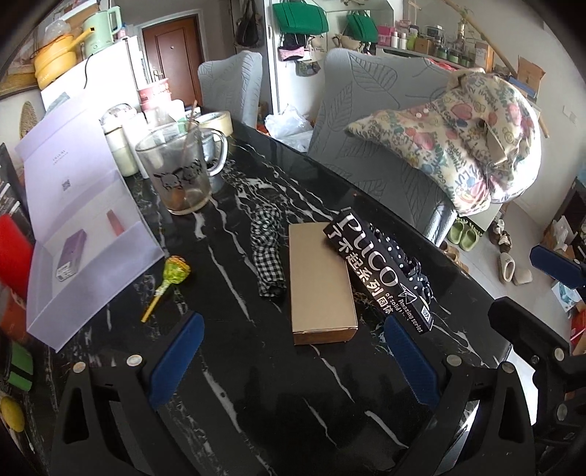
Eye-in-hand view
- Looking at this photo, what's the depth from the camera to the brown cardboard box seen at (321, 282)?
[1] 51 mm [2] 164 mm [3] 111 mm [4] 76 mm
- [2] 164 mm
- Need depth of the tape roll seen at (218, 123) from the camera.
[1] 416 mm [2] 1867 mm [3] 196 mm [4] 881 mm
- [1] 416 mm
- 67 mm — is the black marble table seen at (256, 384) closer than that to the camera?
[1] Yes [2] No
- [2] No
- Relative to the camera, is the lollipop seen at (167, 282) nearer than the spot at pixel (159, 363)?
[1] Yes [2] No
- [2] No
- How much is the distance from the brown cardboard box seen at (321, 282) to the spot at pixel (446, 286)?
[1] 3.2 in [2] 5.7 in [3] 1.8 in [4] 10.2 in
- [2] 5.7 in
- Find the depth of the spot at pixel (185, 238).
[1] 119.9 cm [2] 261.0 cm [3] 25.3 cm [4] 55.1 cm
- [3] 25.3 cm
